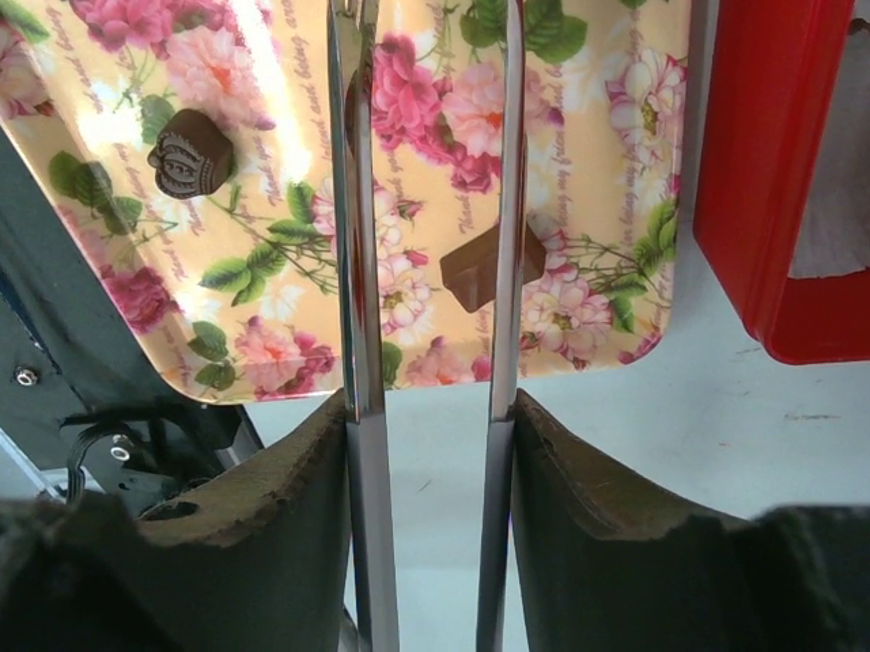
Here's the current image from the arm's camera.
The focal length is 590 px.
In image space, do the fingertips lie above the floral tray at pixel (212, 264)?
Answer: no
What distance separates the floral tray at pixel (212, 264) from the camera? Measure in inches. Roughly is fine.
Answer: 9 inches
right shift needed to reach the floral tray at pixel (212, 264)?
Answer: no
